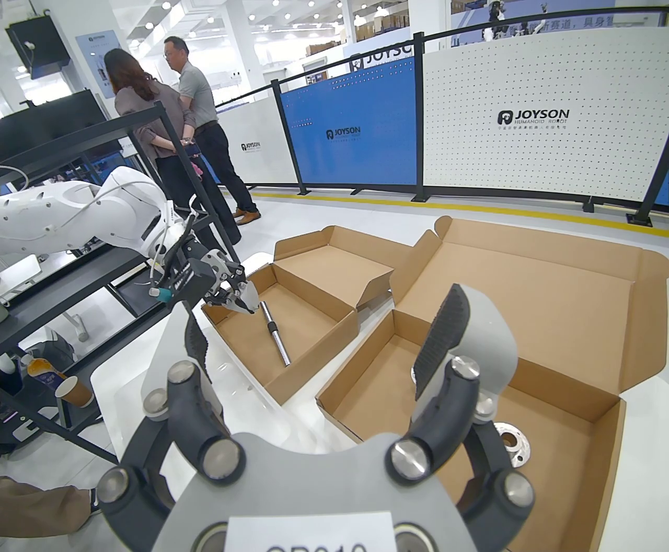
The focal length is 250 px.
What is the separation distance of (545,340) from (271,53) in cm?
466.9

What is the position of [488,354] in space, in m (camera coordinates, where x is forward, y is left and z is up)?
(0.076, -0.051, -0.026)

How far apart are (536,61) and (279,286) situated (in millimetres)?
1933

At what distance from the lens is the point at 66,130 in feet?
6.764

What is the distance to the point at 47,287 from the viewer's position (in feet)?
2.267

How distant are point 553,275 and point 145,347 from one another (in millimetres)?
852

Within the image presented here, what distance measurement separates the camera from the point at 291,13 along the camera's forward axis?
321.9 centimetres

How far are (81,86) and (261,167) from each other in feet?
6.539

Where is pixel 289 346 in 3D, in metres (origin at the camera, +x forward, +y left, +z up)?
(0.512, 0.070, -0.152)

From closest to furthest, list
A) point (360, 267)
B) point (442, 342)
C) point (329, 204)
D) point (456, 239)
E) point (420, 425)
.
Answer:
point (420, 425)
point (442, 342)
point (456, 239)
point (360, 267)
point (329, 204)

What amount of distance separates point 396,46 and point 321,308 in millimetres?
2043

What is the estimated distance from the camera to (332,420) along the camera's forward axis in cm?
35.9

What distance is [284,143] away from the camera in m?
2.709

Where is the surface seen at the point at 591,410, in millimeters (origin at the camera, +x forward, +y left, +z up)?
(284, -337, -172)

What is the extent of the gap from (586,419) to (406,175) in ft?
6.806

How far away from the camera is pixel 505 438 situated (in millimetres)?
312

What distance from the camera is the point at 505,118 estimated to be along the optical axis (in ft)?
4.964

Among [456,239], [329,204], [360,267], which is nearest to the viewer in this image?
[456,239]

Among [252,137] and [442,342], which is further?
[252,137]

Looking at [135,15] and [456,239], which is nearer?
[456,239]

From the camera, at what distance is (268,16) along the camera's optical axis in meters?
3.251

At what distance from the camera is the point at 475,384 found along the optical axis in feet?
0.234

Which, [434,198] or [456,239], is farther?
[434,198]
